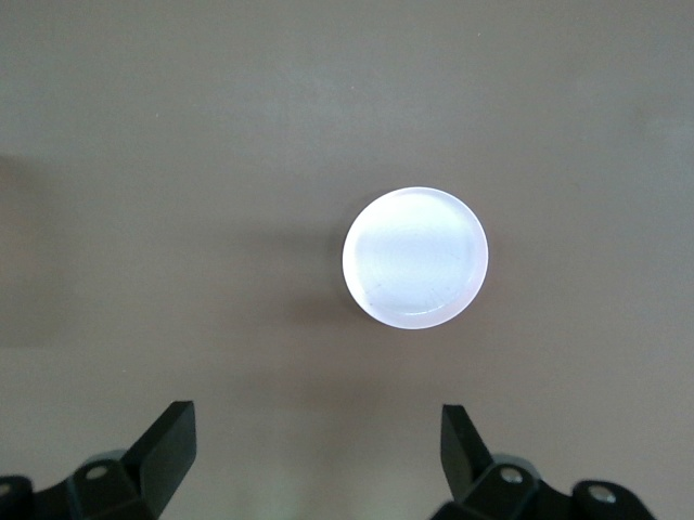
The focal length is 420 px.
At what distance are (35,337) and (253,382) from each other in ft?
1.005

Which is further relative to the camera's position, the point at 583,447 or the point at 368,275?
the point at 583,447

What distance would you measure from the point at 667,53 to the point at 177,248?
652 millimetres

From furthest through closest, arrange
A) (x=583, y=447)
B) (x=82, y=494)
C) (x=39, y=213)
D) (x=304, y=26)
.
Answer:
(x=583, y=447) → (x=39, y=213) → (x=304, y=26) → (x=82, y=494)

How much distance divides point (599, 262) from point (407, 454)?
0.381m

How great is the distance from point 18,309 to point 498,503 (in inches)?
26.59

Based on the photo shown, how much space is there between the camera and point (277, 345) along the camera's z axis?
579 mm

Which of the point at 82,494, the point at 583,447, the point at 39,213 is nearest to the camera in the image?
the point at 82,494

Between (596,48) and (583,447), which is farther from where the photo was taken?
(583,447)

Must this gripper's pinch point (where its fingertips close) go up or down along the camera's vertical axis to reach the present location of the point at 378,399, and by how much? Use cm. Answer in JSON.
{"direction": "down", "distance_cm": 13.6}

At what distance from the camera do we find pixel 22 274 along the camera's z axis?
555 mm

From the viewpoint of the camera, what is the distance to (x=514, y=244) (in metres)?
0.549

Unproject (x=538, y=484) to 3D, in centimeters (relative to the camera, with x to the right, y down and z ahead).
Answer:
(4.7, 5.5, 10.3)

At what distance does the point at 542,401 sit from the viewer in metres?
0.599

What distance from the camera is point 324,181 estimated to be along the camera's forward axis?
0.531 m

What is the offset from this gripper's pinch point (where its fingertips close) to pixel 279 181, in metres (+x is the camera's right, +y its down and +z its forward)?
(-0.078, -0.161, 0.367)

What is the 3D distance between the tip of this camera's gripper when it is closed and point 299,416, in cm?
47.2

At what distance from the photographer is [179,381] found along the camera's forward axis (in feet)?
1.935

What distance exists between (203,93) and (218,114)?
0.097 ft

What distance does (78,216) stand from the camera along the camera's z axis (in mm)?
539

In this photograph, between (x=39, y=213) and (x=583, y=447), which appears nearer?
(x=39, y=213)

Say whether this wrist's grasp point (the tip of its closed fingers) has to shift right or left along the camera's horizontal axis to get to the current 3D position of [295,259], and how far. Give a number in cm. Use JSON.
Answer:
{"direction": "left", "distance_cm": 6.1}

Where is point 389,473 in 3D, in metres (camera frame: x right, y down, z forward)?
(0.060, 0.317, 0.624)

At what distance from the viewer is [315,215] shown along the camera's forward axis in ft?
1.772

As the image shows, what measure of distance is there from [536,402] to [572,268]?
200 mm

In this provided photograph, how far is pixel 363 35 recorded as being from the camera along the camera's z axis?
49.5cm

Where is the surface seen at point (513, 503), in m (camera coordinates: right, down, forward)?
(0.037, 0.055, 0.095)
